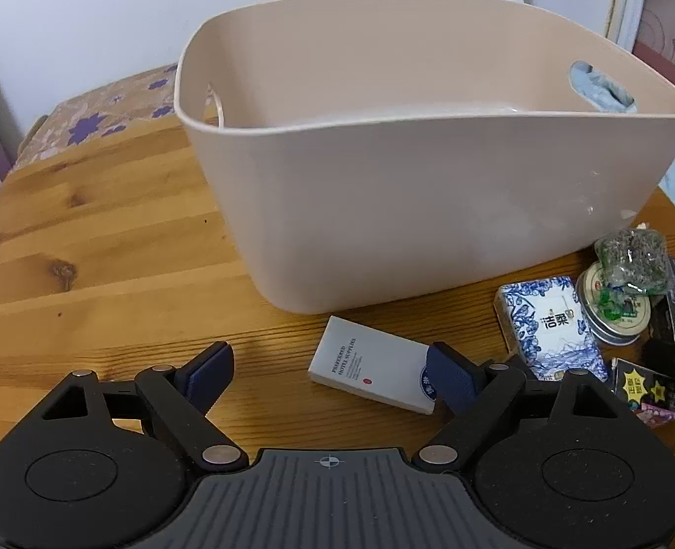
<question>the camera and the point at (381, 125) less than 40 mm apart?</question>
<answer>Nope</answer>
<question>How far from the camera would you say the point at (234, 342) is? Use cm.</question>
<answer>18.7 cm</answer>
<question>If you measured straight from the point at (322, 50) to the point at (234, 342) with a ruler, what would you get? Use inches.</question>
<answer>8.6 in</answer>
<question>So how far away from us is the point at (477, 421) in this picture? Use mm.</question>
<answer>73 mm</answer>
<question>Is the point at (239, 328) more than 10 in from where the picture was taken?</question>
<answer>Nope</answer>
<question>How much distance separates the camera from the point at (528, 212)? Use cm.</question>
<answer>14.2 cm</answer>
